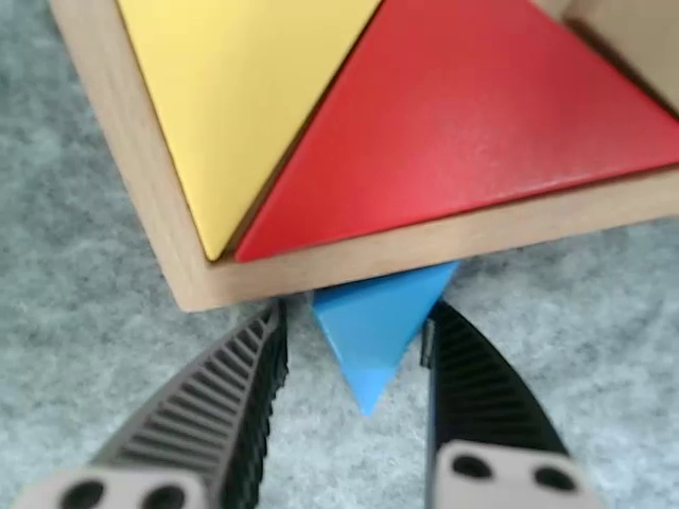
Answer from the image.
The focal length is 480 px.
Depth of the point at (451, 354) from the viewer? Tell me briefly. -> It's 0.104 m away.
Less than 0.067 m from the camera: is that where the point at (87, 38) is? True or false? -> false
In this picture, how far from the camera is the light blue triangle at (371, 318)? Tell me briefly. -> The depth is 0.114 m.
